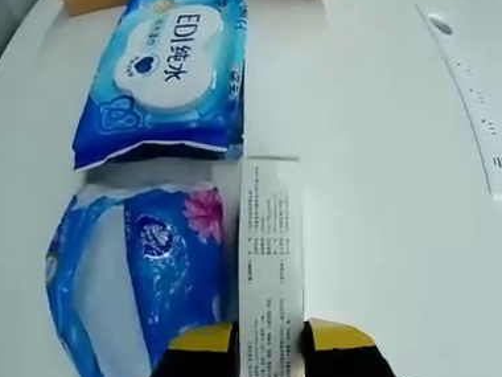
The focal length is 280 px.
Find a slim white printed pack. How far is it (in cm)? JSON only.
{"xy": [270, 273], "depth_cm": 11.3}
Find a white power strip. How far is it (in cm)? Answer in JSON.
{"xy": [468, 107], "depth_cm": 24.1}
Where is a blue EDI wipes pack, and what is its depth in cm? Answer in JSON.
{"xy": [165, 66], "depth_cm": 16.3}
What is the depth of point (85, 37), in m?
0.210
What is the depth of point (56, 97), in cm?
18.9
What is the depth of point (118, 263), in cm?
11.2
